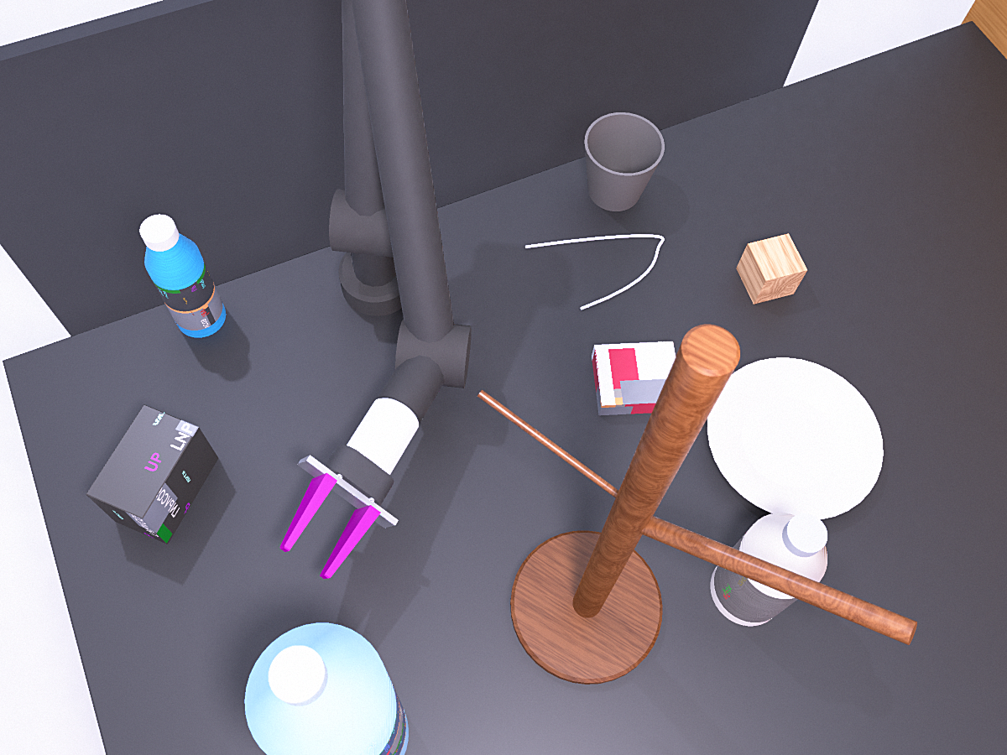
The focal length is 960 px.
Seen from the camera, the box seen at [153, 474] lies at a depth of 81.5 cm.
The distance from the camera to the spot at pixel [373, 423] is 81.6 cm.
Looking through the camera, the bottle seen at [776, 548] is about 73.1 cm away.
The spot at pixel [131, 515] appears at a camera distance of 80.6 cm.
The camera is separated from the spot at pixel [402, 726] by 72.4 cm.
